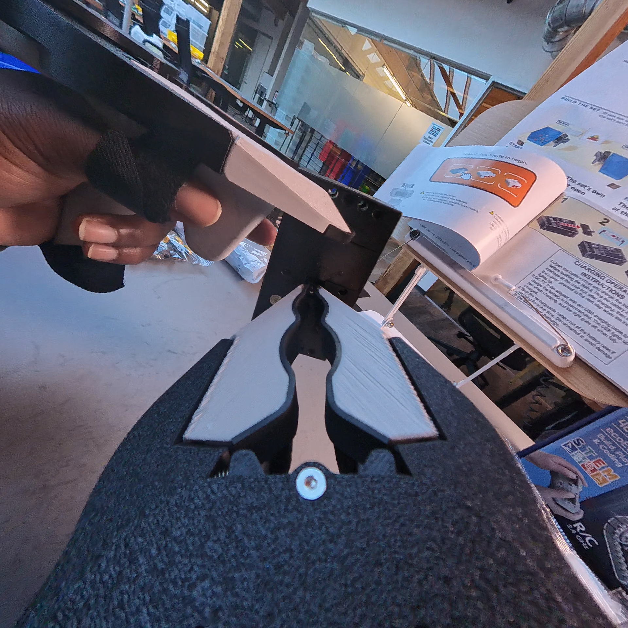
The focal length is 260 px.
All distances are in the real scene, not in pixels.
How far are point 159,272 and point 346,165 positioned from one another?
17.164ft

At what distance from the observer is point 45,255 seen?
0.476 ft

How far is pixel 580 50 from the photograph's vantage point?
1743 millimetres

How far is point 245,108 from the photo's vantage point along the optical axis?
2869 millimetres

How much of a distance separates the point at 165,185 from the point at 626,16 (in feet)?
10.239

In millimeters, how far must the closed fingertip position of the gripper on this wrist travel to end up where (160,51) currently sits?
2638

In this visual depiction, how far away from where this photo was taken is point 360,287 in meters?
0.151

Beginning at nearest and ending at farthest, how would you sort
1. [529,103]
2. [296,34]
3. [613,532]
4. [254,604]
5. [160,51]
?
[254,604] < [613,532] < [529,103] < [160,51] < [296,34]

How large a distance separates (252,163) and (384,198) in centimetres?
23.5

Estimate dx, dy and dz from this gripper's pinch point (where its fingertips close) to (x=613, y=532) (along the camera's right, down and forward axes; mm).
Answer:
(328, 253, 136)

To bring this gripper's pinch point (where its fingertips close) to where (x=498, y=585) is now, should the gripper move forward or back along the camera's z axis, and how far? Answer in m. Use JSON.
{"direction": "back", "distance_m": 0.113}

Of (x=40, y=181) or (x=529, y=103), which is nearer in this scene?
(x=40, y=181)

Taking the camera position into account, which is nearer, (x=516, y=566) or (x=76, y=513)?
(x=516, y=566)

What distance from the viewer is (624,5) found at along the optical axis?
1.607 metres

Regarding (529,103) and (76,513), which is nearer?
(76,513)

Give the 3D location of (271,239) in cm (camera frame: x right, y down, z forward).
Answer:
(-2.6, -4.7, 16.6)

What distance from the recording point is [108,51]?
0.077 meters

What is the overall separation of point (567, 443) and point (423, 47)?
5064 mm

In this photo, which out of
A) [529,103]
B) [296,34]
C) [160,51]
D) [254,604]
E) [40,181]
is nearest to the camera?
[254,604]

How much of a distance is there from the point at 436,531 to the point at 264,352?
0.063 meters

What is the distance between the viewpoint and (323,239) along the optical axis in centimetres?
13.7

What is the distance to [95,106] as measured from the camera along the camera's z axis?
0.308 feet

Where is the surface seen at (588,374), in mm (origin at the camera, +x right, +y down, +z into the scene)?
(257, 56, 247)

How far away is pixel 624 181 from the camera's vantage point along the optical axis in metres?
0.271

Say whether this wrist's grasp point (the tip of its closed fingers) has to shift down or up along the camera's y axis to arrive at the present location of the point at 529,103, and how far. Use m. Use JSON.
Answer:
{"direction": "up", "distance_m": 0.250}

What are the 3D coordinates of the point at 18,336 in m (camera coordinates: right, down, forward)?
(-0.192, 0.015, 0.171)

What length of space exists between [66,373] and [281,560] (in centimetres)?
20.1
